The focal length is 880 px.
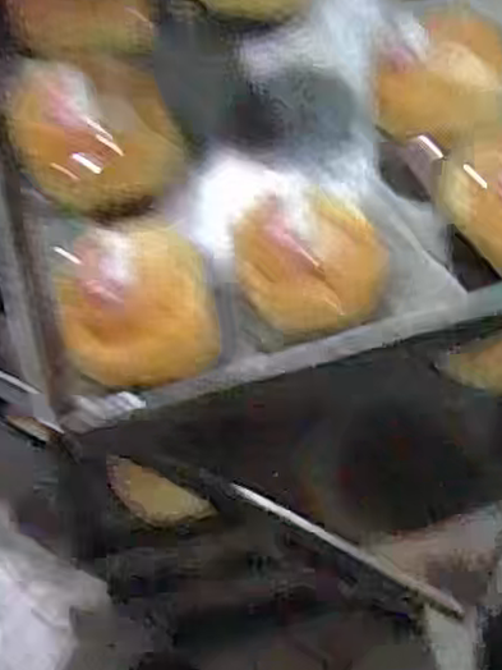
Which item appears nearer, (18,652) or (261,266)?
(261,266)

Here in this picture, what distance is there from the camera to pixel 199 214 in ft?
2.008

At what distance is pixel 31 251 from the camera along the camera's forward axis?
57.6 cm

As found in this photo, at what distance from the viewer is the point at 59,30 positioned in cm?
63.5

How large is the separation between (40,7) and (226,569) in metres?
0.603

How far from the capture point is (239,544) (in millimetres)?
987

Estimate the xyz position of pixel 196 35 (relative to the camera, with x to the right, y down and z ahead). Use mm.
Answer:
(-37, -212, 664)

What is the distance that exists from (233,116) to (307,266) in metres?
0.159

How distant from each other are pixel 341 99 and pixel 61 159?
20.4 centimetres

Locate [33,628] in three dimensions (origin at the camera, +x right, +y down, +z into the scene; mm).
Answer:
(-258, 348, 1035)

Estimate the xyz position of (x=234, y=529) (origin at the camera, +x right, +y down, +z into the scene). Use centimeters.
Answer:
(-2.0, 22.3, 99.0)

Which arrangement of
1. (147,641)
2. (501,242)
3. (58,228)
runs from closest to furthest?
1. (501,242)
2. (58,228)
3. (147,641)

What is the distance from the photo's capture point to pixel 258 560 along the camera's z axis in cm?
98.8

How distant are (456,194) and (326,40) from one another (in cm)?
18.8

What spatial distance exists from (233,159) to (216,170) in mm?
16

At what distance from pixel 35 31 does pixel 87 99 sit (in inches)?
2.19

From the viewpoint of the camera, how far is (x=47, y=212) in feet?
1.932

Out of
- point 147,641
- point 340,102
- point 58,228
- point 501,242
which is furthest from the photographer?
point 147,641

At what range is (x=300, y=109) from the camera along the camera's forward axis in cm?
65.4

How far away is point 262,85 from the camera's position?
0.658 meters

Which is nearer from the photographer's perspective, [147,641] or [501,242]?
[501,242]

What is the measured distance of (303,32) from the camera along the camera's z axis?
0.672 metres

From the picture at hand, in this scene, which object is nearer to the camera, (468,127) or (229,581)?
(468,127)
